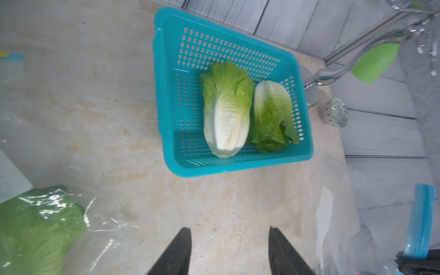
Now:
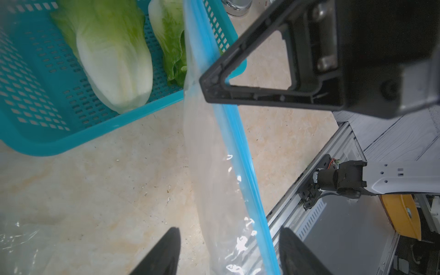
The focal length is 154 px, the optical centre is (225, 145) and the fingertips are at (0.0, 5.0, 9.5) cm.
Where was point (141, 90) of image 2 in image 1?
[237, 145]
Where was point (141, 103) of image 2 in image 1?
[233, 153]
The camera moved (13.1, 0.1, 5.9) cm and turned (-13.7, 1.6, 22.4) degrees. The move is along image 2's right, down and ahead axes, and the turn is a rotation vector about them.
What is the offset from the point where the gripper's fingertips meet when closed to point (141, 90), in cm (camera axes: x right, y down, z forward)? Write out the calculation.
In image 1: (237, 145)
Lens distortion: small
Corrected for the turn = (237, 145) rotated by (13.7, -1.6, -22.4) degrees = (225, 105)
Parallax in x = 225 - 141 = 84 px
Pixels from centre = 225 - 225 = 0 px
Depth = (focal length · move right - pixels from centre · move ahead) / parallax = (154 · 13.1 - 0 · 5.9) / 84 = (2017.4 - 0) / 84 = 2017.4 / 84 = 24.0 cm
Right of the camera ≈ -13.1 cm
Down from the camera ≈ -8.1 cm
Offset = (right, down, depth) - fingertips = (-13.1, -8.1, 24.0) - (0.0, 5.0, 9.5) = (-13.1, -13.1, 14.5) cm
Between the fingers? no
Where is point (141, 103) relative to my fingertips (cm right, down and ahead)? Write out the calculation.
In image 1: (233, 153)
Lens distortion: small
Corrected for the turn = (233, 153) rotated by (13.7, -1.6, -22.4) degrees = (224, 114)
Parallax in x = 224 - 141 = 83 px
Pixels from centre = 224 - 225 = -1 px
Depth = (focal length · move right - pixels from centre · move ahead) / parallax = (154 · 13.1 - (-1) · 5.9) / 83 = (2017.4 - (-5.9)) / 83 = 2023.3 / 83 = 24.4 cm
Right of the camera ≈ -13.4 cm
Down from the camera ≈ -6.3 cm
Offset = (right, down, depth) - fingertips = (-13.4, -6.3, 24.4) - (0.0, 5.0, 9.5) = (-13.4, -11.3, 14.9) cm
Between the fingers? no
